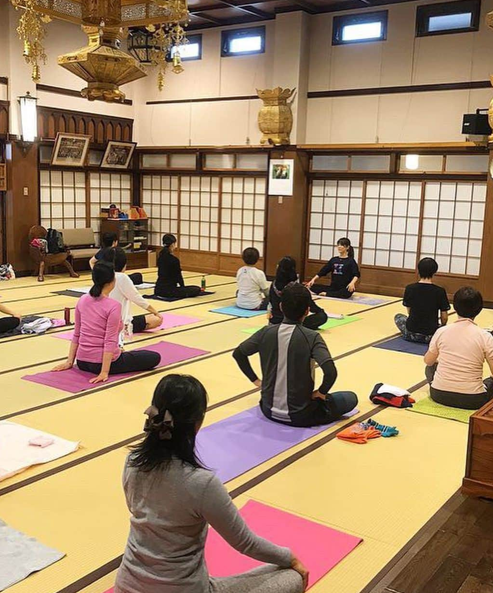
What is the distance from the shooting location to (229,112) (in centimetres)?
1133

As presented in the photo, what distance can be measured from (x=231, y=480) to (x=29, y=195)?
8334 mm

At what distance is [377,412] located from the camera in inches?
175

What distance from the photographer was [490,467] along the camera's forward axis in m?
3.12

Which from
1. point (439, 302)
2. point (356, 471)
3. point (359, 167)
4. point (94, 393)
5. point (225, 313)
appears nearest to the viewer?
point (356, 471)

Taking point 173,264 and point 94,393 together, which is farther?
point 173,264

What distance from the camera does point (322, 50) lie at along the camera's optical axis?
10.3 metres

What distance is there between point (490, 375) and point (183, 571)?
418cm

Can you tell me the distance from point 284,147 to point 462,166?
274 cm

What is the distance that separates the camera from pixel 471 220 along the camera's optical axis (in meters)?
9.31

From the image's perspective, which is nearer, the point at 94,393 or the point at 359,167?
the point at 94,393

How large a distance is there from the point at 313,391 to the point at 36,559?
193 cm

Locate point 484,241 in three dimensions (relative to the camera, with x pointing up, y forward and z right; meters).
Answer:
(0.74, 8.96, 3.18)

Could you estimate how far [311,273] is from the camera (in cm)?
1091

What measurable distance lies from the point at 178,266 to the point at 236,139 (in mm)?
3649

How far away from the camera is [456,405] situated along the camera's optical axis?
4426mm

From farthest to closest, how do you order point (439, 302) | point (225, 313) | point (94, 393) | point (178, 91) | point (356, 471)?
point (178, 91), point (225, 313), point (439, 302), point (94, 393), point (356, 471)

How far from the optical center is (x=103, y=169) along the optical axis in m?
11.8

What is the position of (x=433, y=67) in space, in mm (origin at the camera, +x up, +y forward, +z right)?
(3215, 9379, 2625)

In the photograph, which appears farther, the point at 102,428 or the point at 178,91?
the point at 178,91

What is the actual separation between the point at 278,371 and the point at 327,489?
82cm

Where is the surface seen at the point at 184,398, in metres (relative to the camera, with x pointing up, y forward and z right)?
(-0.26, 1.73, -0.16)

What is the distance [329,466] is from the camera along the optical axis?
3514 millimetres
